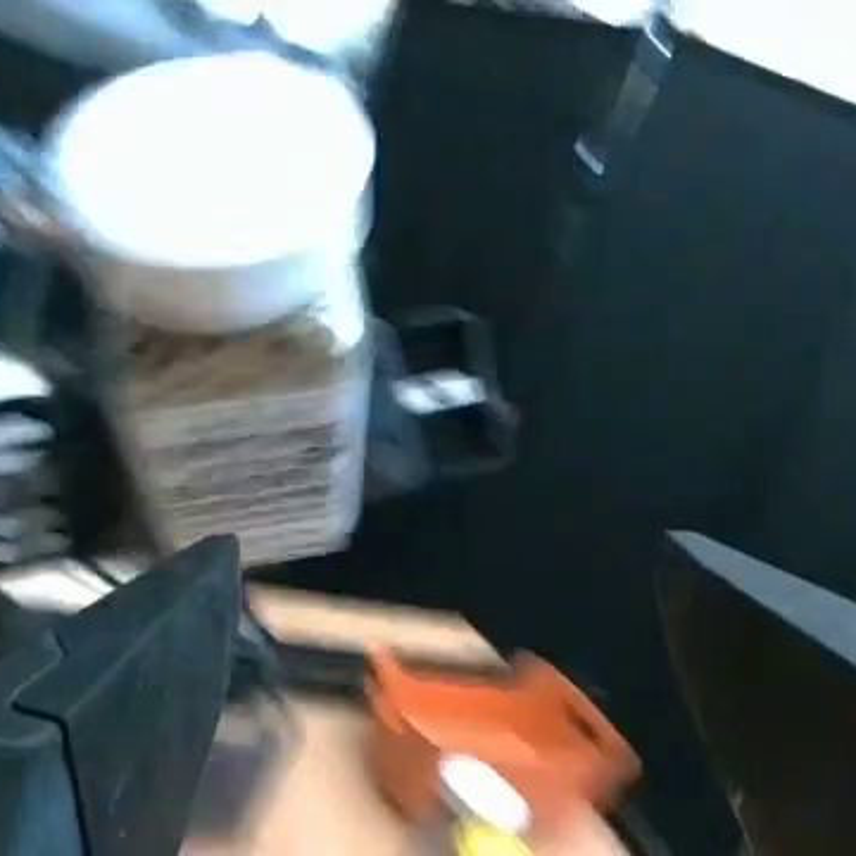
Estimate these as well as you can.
Query: If every pixel's x is replaced by image width minus x, does the white-lidded jar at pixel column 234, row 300 then sit to the left or right of the lid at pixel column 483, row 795?
Result: Right
Query: Were the lid swapped with the white-lidded jar, would the lid move toward the left side of the frame?
Result: Yes
Query: Is it correct to say that the white-lidded jar sits nearer to the camera than the lid?
Result: Yes
